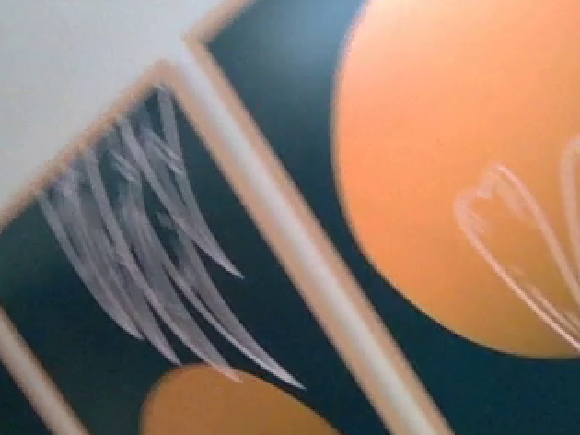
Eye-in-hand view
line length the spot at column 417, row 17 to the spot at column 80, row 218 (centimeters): 32.7
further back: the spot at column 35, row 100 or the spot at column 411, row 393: spot at column 35, row 100
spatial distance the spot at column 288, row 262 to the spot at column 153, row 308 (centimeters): 14.2
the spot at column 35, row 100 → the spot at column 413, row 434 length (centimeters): 38.5
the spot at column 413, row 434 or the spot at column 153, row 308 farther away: spot at column 153, row 308
